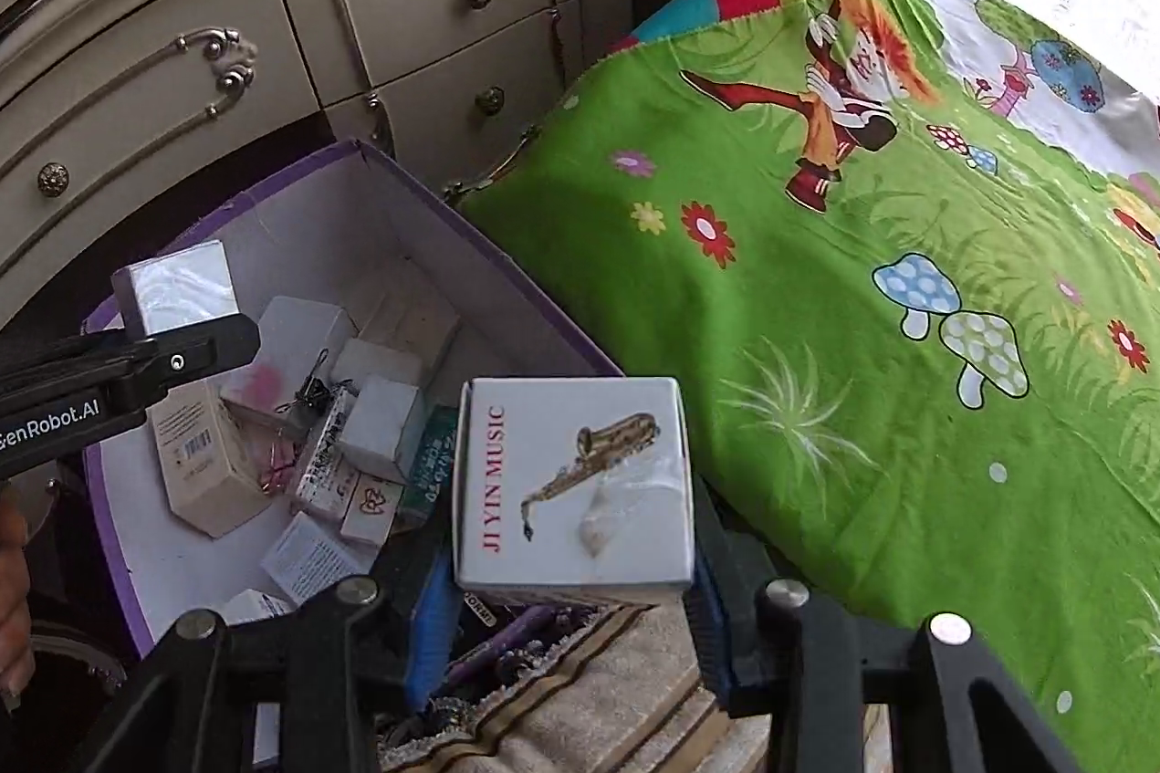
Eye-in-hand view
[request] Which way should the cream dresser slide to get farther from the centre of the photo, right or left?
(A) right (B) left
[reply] (B)
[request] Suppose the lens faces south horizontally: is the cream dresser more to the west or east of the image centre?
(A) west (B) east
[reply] (B)
